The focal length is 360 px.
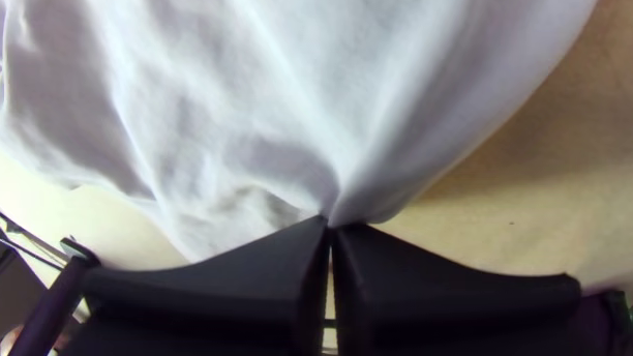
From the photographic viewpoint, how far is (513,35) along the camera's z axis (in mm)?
67

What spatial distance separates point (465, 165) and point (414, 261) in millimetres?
49

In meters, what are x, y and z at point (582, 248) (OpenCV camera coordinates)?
(0.105, 0.033, 0.112)

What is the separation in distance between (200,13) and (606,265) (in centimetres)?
18.3

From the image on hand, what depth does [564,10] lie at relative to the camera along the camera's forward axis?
0.059 meters

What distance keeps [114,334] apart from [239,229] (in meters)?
0.096

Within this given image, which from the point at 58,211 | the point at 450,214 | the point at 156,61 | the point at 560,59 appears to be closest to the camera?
the point at 560,59

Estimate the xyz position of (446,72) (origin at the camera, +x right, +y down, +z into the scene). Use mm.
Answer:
(30, -23, 74)

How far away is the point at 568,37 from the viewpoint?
6.4 cm

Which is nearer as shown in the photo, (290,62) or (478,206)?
(290,62)

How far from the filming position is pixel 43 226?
246 mm

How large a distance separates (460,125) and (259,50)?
0.055 metres

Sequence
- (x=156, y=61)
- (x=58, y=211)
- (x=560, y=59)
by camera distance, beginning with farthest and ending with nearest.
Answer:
(x=58, y=211), (x=156, y=61), (x=560, y=59)

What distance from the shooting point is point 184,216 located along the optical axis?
135 mm

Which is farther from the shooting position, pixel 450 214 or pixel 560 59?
pixel 450 214

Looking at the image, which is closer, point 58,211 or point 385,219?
point 385,219

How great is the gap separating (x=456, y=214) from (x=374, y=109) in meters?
0.053

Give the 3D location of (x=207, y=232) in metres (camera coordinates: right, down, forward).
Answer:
(-0.044, 0.023, 0.140)

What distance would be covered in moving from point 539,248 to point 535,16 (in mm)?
92

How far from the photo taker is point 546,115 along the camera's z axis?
8.3 centimetres

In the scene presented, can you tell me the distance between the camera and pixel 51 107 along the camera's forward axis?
0.100 meters

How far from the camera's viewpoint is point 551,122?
84 millimetres

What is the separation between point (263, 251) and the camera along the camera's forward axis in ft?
0.228
